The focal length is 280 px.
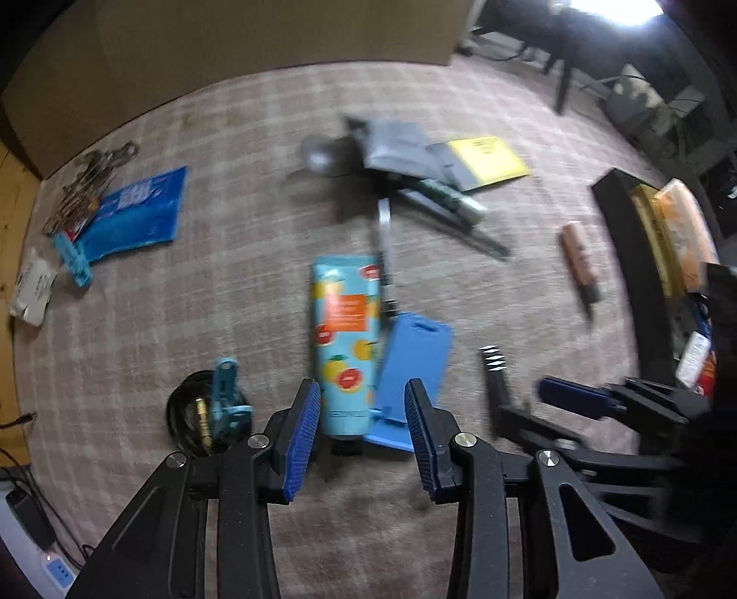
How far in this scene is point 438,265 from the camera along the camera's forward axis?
0.559 ft

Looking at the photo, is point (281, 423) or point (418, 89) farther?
point (418, 89)

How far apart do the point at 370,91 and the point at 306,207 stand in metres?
0.145

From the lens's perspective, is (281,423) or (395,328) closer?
(281,423)

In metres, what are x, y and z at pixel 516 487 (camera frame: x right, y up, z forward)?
(0.044, -0.051, 0.063)

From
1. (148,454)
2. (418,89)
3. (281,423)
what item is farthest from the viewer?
(418,89)

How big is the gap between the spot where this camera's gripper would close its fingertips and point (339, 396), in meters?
0.014

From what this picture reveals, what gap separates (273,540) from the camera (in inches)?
4.85

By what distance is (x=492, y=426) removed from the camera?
6.03 inches

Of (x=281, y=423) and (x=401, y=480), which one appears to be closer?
(x=281, y=423)

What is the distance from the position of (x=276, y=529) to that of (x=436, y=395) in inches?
4.98

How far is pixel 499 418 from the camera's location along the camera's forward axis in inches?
5.98

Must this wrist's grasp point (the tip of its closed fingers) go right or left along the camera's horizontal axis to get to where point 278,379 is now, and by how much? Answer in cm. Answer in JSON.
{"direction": "left", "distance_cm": 4.7}

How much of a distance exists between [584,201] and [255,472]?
0.330m

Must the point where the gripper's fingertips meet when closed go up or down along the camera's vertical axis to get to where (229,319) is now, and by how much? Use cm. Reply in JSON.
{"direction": "up", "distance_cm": 3.1}

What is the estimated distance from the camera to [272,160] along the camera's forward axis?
6.88 inches

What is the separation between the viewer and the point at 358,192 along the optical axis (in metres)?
0.175

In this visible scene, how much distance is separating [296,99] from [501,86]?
251 mm

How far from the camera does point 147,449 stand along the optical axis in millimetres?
125

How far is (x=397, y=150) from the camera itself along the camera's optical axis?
158 millimetres

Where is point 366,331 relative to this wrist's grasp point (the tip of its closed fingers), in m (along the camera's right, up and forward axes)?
(0.001, 0.024, 0.019)

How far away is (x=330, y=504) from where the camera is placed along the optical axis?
133 mm

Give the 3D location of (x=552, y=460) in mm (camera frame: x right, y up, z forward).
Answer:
(56, -44, 62)

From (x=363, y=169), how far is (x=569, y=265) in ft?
0.582

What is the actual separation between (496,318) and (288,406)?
0.136 metres

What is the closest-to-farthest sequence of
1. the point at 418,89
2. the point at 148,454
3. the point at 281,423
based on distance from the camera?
the point at 281,423 → the point at 148,454 → the point at 418,89

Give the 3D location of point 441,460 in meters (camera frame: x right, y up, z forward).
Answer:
(0.022, -0.043, 0.071)
